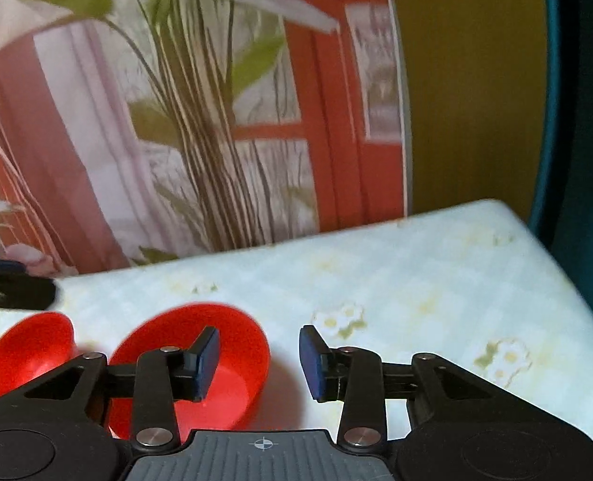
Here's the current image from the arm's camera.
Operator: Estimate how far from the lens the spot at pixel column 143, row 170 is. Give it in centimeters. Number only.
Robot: 39.3
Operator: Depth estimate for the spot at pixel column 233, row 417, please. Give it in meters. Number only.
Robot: 0.220
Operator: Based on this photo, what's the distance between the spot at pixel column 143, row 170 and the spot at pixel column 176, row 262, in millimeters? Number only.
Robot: 120
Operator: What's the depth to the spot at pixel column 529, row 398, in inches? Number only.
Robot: 7.3
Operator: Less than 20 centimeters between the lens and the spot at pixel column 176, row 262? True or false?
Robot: False
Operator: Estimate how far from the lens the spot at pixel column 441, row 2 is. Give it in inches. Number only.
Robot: 11.3
